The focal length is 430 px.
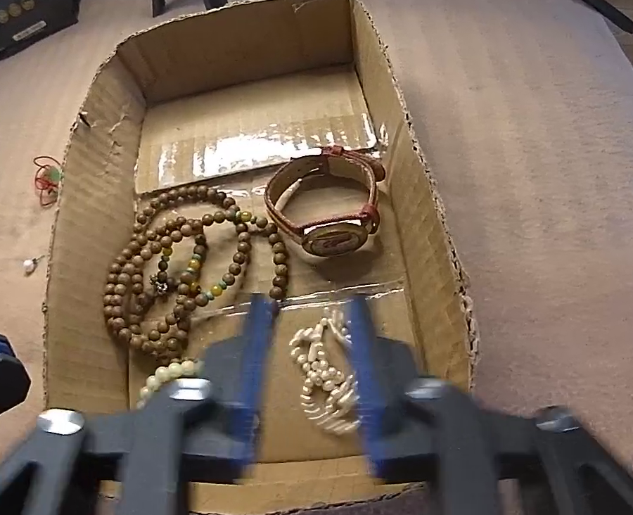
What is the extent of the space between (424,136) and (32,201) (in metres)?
0.292

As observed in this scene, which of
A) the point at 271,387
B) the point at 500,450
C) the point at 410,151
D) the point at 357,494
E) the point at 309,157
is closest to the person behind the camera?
the point at 500,450

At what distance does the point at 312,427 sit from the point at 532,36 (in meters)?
0.310

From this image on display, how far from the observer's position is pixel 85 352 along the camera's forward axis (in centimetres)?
18.9

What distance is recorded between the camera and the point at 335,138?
9.82 inches

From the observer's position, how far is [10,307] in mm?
251

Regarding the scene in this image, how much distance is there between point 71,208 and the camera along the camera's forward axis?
20.1 centimetres

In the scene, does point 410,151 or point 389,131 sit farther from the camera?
point 389,131

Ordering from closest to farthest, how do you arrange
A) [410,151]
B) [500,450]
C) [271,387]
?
1. [500,450]
2. [410,151]
3. [271,387]

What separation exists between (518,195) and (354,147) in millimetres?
101

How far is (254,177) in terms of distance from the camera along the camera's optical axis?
0.252 m

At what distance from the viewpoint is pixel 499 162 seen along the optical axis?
239 millimetres

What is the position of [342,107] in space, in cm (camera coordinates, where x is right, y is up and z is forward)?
(1.6, 9.3, 25.8)

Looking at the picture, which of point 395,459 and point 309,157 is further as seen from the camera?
point 309,157

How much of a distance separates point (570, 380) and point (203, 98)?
0.947 feet

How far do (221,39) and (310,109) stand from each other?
75 mm

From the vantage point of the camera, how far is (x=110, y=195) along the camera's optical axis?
0.774ft

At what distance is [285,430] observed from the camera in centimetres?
19.8

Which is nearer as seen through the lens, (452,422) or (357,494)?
(452,422)

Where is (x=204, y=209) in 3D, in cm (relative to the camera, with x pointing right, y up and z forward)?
(-6.7, 2.8, 25.0)

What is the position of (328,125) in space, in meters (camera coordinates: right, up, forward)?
(0.007, 0.080, 0.254)

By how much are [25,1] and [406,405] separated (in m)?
0.501

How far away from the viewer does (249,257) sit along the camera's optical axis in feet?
0.769
